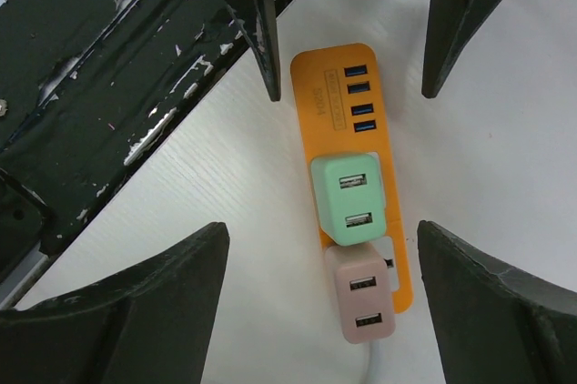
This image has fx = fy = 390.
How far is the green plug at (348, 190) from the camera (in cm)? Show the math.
True size ≈ 4.1 cm
Opposite edges: (342, 154), (357, 243)
Size in pixels = sqrt((357 - 342)^2 + (243 - 154)^2) = 90 px
Distance from the camera = focal length * true size / size in pixels = 390 * 4.1 / 90 = 17.8 cm
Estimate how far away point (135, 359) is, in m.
0.078
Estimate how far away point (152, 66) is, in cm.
23.9
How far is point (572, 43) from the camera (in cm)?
25.7
